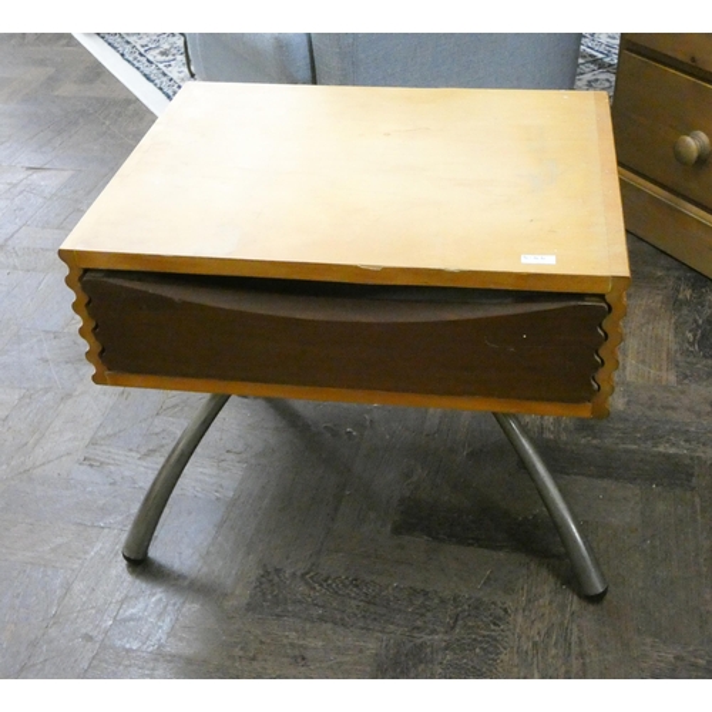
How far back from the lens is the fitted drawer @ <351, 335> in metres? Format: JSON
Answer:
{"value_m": 1.42}
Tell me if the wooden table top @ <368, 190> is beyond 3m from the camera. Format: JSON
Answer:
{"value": false}
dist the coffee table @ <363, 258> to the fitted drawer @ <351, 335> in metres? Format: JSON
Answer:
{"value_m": 0.09}
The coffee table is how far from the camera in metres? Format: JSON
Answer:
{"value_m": 1.37}
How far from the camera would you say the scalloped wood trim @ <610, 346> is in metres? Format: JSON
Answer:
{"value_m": 1.39}
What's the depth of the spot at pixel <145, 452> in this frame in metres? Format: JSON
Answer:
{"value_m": 1.88}
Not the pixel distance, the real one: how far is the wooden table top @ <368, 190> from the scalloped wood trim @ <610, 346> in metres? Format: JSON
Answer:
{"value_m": 0.32}
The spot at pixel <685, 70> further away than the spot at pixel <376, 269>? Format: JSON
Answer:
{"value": true}
